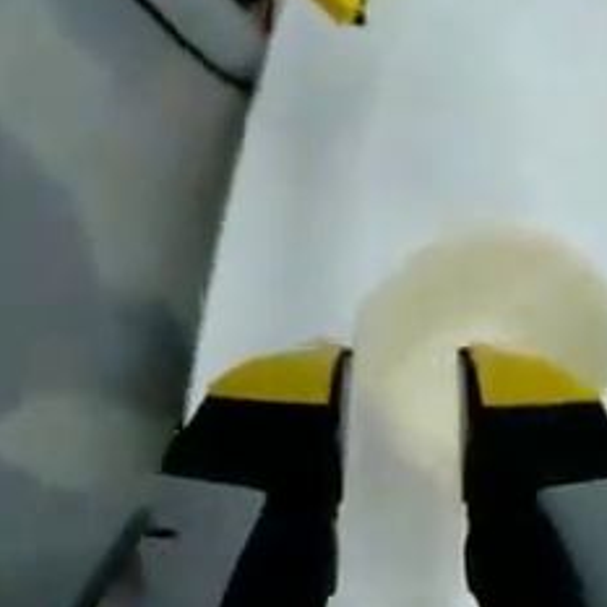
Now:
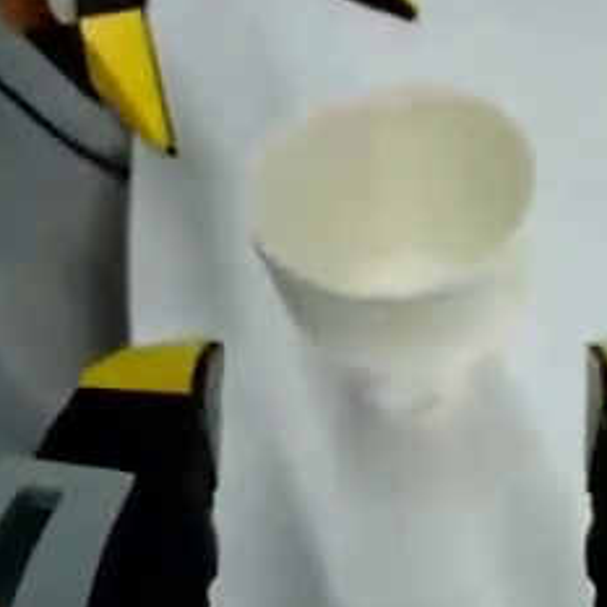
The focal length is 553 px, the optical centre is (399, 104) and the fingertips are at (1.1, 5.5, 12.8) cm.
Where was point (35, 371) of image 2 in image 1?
[119, 277]
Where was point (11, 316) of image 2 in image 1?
[111, 218]
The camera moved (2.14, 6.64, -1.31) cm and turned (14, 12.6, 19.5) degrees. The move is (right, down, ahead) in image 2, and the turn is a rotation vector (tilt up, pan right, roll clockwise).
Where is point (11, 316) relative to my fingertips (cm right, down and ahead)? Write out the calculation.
Same point in image 1: (111, 218)
Lens distortion: large, but it mostly cancels out here
Corrected for the turn = (111, 218) rotated by (-14, -12.6, -19.5) degrees = (-13, 545)
Parallax in y = 545 - 316 = 229 px
Pixels from centre = 545 - 104 = 441 px
Depth = (focal length * move down - pixels from centre * move ahead) / parallax = (553 * 6.64 - 441 * (-1.31)) / 229 = (3671.92 - (-577.71)) / 229 = 4249.63 / 229 = 18.6 cm
Right of the camera ≈ -17.1 cm
Down from the camera ≈ 9.4 cm
Offset = (right, down, depth) - fingertips = (-17.1, 9.4, 18.6) - (1.1, 5.5, 12.8) = (-18.2, 3.9, 5.8) cm
Would closing now pinch that exact spot? no
